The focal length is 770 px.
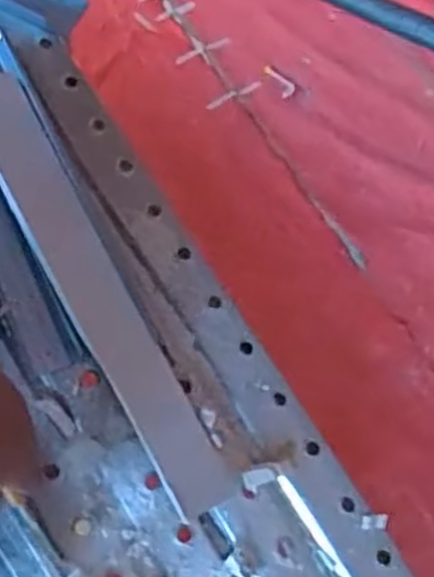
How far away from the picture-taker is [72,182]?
0.711m

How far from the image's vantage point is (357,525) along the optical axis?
67.5cm

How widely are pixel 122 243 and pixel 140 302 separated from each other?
0.196 ft

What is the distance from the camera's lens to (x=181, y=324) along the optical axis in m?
0.694

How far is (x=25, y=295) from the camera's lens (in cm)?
67.4

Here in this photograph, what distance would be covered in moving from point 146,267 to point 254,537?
0.824ft

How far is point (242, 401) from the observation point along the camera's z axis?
2.248 ft

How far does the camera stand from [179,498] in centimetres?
65.1

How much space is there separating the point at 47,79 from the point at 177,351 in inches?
11.90

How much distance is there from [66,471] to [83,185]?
263mm

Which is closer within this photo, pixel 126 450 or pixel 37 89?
pixel 126 450

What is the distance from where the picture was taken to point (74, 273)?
0.682 m

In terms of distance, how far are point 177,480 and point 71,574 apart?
0.115 metres

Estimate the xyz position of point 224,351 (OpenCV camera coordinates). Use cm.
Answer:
(0.5, 5.6, 69.5)

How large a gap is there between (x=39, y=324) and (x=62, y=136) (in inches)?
7.43

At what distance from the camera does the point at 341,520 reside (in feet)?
2.212

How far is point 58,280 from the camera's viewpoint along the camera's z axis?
26.69 inches

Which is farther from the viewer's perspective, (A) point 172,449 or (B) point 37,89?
(B) point 37,89

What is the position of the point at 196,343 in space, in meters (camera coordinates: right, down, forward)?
(-0.020, 0.049, 0.692)

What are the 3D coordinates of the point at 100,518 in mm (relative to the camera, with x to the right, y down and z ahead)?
(-100, 195, 649)
